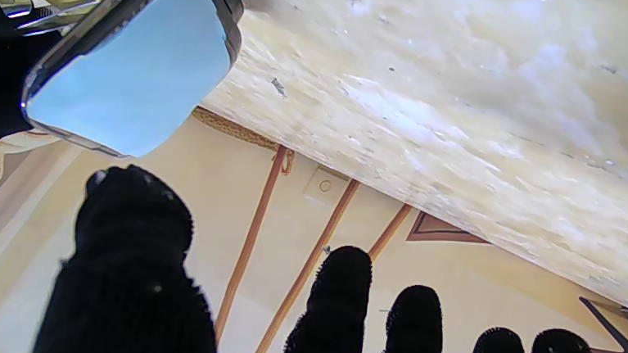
[request] Measure the straight-line distance from the surface at (318, 197) to the surface at (528, 42). Roughly is fine.
[reply] 45 centimeters
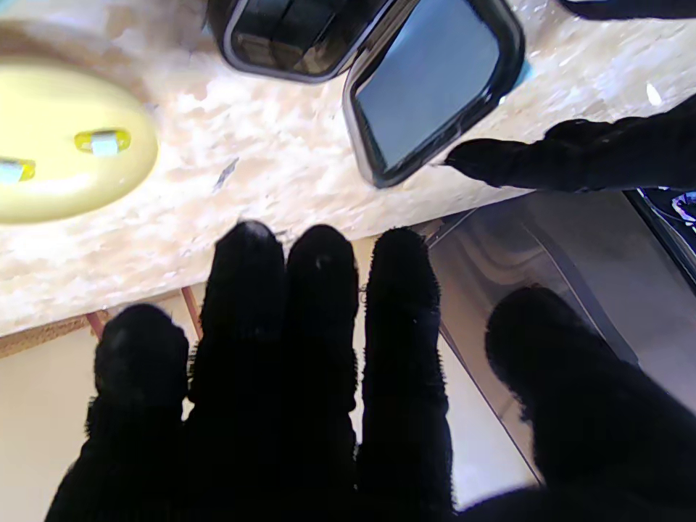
[request] Measure the straight-line distance from the surface at (19, 438) to the surface at (560, 246). Roughly is fine.
[reply] 81 centimeters
